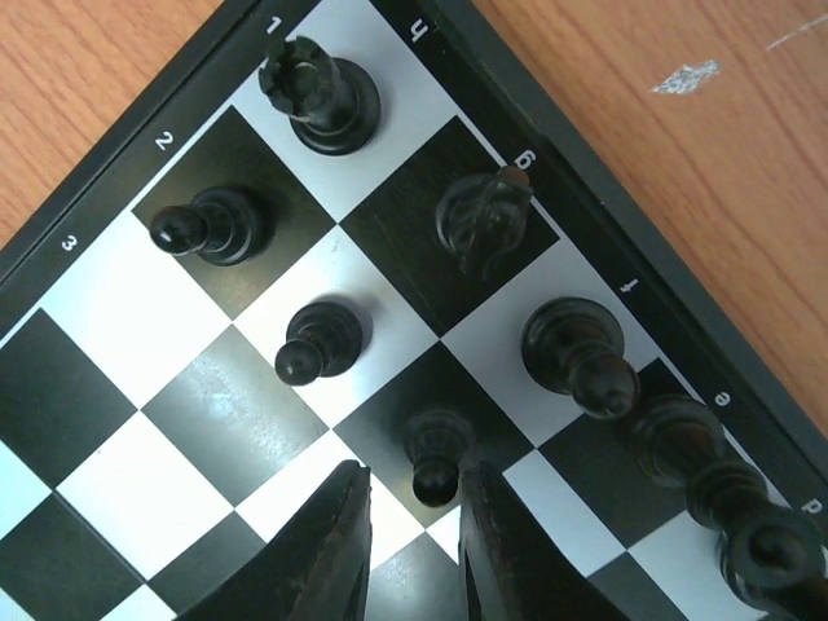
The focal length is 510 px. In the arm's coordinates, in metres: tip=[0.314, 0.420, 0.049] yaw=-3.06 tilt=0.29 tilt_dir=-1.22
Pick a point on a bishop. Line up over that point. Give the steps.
Bishop: pixel (580, 352)
Where the gripper would land: (420, 489)
Gap right in the picture ≈ 0.026 m
Gap up in the picture ≈ 0.029 m
Picture right, in the arm's axes = (cos(yaw), sin(yaw)) = (cos(-3.06), sin(-3.06)) = (-0.997, -0.082)
Picture up, in the arm's axes = (-sin(yaw), cos(yaw)) = (0.082, -0.997)
Move = gap right × picture right + gap up × picture up = 0.026 × (-0.997, -0.082) + 0.029 × (0.082, -0.997) = (-0.024, -0.031) m
Target = tip + move = (0.314, 0.420) + (-0.024, -0.031) = (0.290, 0.389) m
Length of the move = √((-0.024)² + (-0.031)²) = 0.039 m
Lined up before moving (within 0.02 m)? 0.039 ≥ 0.02, so no
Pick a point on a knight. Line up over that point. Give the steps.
Knight: pixel (481, 217)
Where the gripper would land: (420, 489)
Gap right in the picture ≈ 0.010 m
Gap up in the picture ≈ 0.050 m
Picture right, in the arm's axes = (cos(yaw), sin(yaw)) = (cos(-3.06), sin(-3.06)) = (-0.997, -0.082)
Picture up, in the arm's axes = (-sin(yaw), cos(yaw)) = (0.082, -0.997)
Move = gap right × picture right + gap up × picture up = 0.010 × (-0.997, -0.082) + 0.050 × (0.082, -0.997) = (-0.006, -0.051) m
Target = tip + move = (0.314, 0.420) + (-0.006, -0.051) = (0.308, 0.369) m
Length of the move = √((-0.006)² + (-0.051)²) = 0.051 m
Lined up before moving (within 0.02 m)? 0.051 ≥ 0.02, so no
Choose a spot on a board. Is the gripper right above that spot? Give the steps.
Board: pixel (117, 324)
Where the gripper would land: (420, 489)
Gap right in the picture ≈ -0.068 m
Gap up in the picture ≈ 0.028 m
Picture right, in the arm's axes = (cos(yaw), sin(yaw)) = (cos(-3.06), sin(-3.06)) = (-0.997, -0.082)
Picture up, in the arm's axes = (-sin(yaw), cos(yaw)) = (0.082, -0.997)
Move = gap right × picture right + gap up × picture up = -0.068 × (-0.997, -0.082) + 0.028 × (0.082, -0.997) = (0.070, -0.022) m
Target = tip + move = (0.314, 0.420) + (0.070, -0.022) = (0.384, 0.398) m
Length of the move = √(0.070² + (-0.022)²) = 0.073 m
Lined up (within 0.02 m)? 0.073 ≥ 0.02, so no
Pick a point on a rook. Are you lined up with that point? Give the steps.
Rook: pixel (317, 91)
Where the gripper would land: (420, 489)
Gap right in the picture ≈ -0.014 m
Gap up in the picture ≈ 0.068 m
Picture right, in the arm's axes = (cos(yaw), sin(yaw)) = (cos(-3.06), sin(-3.06)) = (-0.997, -0.082)
Picture up, in the arm's axes = (-sin(yaw), cos(yaw)) = (0.082, -0.997)
Move = gap right × picture right + gap up × picture up = -0.014 × (-0.997, -0.082) + 0.068 × (0.082, -0.997) = (0.020, -0.067) m
Target = tip + move = (0.314, 0.420) + (0.020, -0.067) = (0.334, 0.353) m
Length of the move = √(0.020² + (-0.067)²) = 0.070 m
Lined up (within 0.02 m)? 0.070 ≥ 0.02, so no
